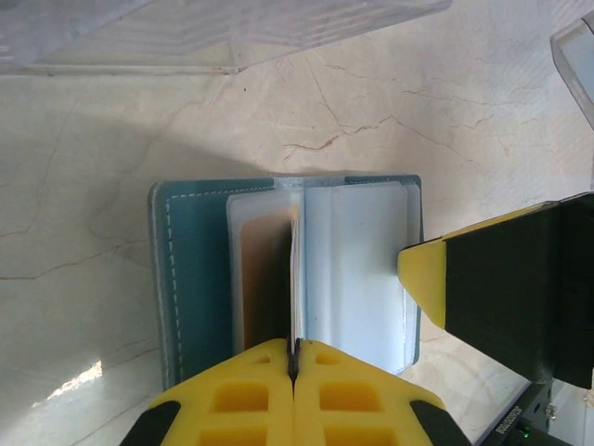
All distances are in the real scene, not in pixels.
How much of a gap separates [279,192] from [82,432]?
9.3cm

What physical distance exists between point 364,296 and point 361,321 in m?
0.01

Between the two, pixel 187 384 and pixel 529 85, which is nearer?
pixel 187 384

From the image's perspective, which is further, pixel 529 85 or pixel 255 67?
pixel 529 85

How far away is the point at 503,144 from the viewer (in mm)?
264

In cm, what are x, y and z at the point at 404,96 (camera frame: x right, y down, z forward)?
(5.7, -6.4, 18.3)

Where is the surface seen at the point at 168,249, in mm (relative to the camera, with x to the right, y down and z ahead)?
(-36, 7, 107)

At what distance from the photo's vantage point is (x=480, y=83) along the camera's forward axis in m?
0.23

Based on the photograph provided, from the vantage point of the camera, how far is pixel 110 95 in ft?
0.32

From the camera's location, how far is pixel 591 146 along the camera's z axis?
0.42 meters

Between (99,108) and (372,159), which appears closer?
(99,108)

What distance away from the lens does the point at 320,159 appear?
0.15 metres

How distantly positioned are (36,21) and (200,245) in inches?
2.73

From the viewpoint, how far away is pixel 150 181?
0.11 metres

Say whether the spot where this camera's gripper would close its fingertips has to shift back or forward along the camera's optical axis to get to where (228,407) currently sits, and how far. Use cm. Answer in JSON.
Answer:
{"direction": "back", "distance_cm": 2.2}

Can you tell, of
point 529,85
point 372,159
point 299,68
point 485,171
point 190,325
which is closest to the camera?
point 190,325

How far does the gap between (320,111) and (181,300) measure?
9.1 cm

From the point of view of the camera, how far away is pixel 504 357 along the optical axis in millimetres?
126

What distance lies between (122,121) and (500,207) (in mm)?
268

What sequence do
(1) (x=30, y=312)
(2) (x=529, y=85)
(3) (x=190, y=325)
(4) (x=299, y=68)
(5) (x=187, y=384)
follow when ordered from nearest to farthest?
(5) (x=187, y=384) < (1) (x=30, y=312) < (3) (x=190, y=325) < (4) (x=299, y=68) < (2) (x=529, y=85)

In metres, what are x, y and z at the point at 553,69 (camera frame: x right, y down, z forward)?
(0.229, -0.136, 0.315)

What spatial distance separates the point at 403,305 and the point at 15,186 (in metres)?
0.16

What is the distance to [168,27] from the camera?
0.11 metres

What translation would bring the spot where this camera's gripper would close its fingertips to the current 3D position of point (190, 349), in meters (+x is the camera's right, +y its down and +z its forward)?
(-0.032, 0.004, 0.020)

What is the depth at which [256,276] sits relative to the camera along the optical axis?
119 mm

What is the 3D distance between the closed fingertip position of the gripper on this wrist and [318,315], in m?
0.05

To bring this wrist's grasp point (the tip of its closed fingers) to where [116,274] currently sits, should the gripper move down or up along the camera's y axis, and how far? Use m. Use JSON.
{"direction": "up", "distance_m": 0.021}
